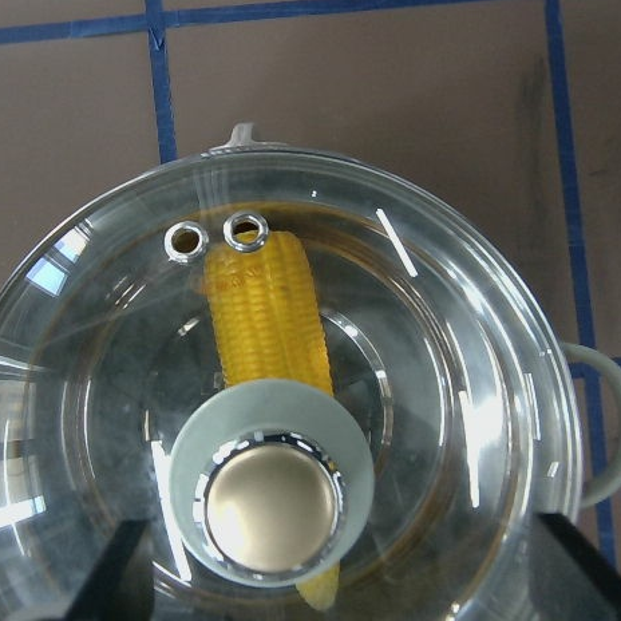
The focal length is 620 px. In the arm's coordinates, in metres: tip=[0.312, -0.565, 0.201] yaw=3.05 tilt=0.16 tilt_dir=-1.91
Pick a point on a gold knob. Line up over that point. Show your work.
Gold knob: pixel (271, 511)
Where the gripper would land: (329, 508)
Error right in the picture ~ -0.017 m
Error up in the picture ~ -0.001 m
Picture right, in the arm's axes = (cos(yaw), sin(yaw)) = (cos(3.05), sin(3.05)) = (-0.996, 0.091)
Picture up, in the arm's axes = (-sin(yaw), cos(yaw)) = (-0.091, -0.996)
Move = error right * picture right + error up * picture up = -0.017 * (-0.996, 0.091) + (-0.001) * (-0.091, -0.996) = (0.017, -0.001) m
Goal = tip + move = (0.312, -0.565) + (0.017, -0.001) = (0.329, -0.566) m
Distance to move = sqrt(0.017**2 + (-0.001)**2) = 0.017 m
Lined up before the move (within 0.02 m)? 0.017 < 0.02, so yes
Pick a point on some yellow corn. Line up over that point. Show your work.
Yellow corn: pixel (260, 313)
Where the gripper would land: (329, 508)
Error right in the picture ~ -0.021 m
Error up in the picture ~ 0.059 m
Picture right, in the arm's axes = (cos(yaw), sin(yaw)) = (cos(3.05), sin(3.05)) = (-0.996, 0.091)
Picture up, in the arm's axes = (-sin(yaw), cos(yaw)) = (-0.091, -0.996)
Move = error right * picture right + error up * picture up = -0.021 * (-0.996, 0.091) + 0.059 * (-0.091, -0.996) = (0.016, -0.061) m
Goal = tip + move = (0.312, -0.565) + (0.016, -0.061) = (0.328, -0.626) m
Distance to move = sqrt(0.016**2 + (-0.061)**2) = 0.063 m
Lined up before the move (within 0.02 m)? 0.063 >= 0.02, so no
